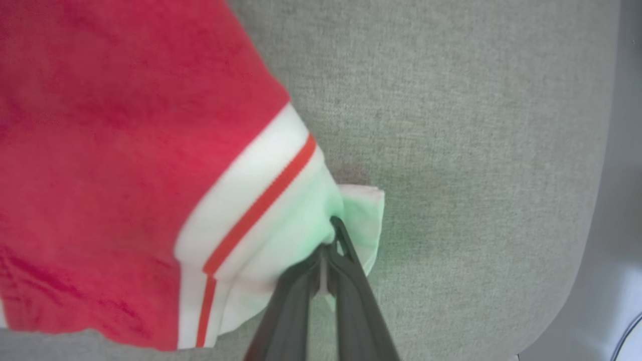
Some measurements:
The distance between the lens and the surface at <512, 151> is 5.5 in.
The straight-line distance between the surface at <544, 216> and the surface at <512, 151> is 2.0 in.
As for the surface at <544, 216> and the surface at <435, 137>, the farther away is the surface at <544, 216>.
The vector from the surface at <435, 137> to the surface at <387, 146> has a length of 1.1 in.
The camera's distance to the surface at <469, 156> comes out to 5.2 in.
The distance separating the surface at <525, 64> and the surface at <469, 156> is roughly 2.6 in.
